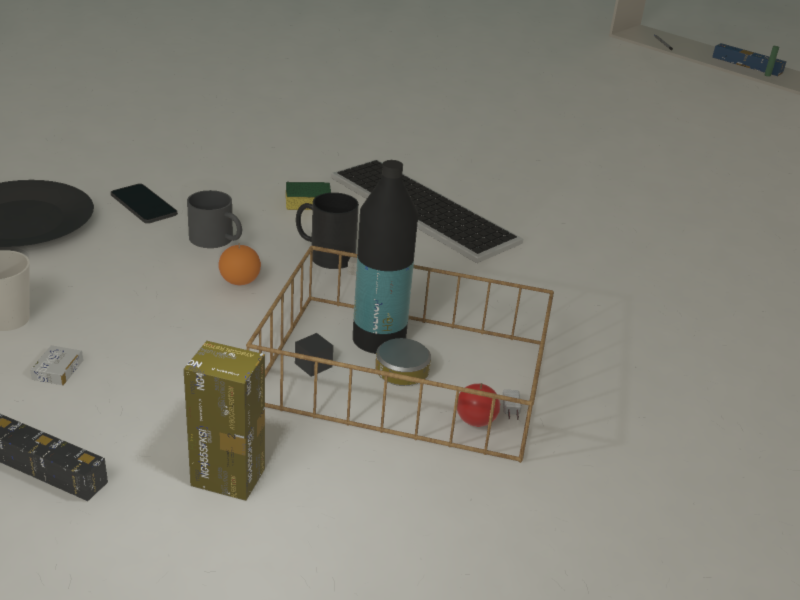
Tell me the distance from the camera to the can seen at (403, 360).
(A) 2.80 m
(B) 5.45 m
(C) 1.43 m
C
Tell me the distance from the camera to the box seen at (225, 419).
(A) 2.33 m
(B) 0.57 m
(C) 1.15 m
C
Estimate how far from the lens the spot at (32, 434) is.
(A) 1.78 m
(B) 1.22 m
B
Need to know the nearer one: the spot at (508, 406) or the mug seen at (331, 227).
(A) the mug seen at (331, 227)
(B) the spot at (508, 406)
B
